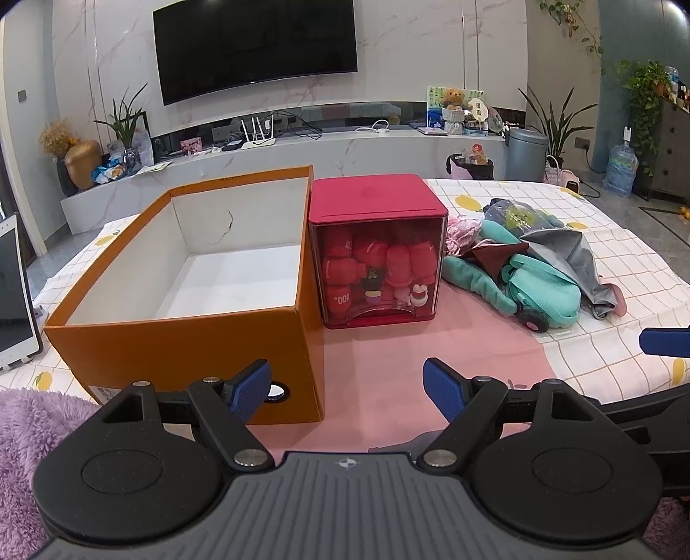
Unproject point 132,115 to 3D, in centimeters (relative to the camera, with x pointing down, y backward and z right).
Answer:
(-112.8, -150.7, -140.2)

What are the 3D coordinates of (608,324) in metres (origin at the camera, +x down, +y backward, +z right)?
(0.043, -0.290, 0.314)

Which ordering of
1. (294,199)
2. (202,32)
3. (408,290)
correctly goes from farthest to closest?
1. (202,32)
2. (294,199)
3. (408,290)

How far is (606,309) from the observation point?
0.290 m

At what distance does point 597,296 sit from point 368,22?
1884 millimetres

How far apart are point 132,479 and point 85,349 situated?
7.89 inches

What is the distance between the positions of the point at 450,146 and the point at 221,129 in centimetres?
138.7

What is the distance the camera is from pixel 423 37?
1.435 meters

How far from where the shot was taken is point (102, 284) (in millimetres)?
247

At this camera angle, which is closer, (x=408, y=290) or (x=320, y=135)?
(x=408, y=290)

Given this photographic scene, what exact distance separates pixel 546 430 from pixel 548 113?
2.444 meters

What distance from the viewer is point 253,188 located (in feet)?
1.294

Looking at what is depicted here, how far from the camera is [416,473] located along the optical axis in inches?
2.21

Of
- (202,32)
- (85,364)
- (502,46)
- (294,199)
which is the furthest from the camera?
(502,46)

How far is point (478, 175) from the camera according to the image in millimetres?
1380

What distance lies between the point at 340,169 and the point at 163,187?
1.081 meters

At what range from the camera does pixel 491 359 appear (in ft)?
0.915

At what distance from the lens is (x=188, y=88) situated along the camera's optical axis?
1.440 metres

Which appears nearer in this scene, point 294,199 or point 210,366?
point 210,366

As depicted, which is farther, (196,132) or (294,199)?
(196,132)

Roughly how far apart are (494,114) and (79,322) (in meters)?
2.212

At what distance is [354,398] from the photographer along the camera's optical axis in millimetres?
259

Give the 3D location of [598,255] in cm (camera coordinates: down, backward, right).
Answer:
(-5.3, -39.8, 40.3)
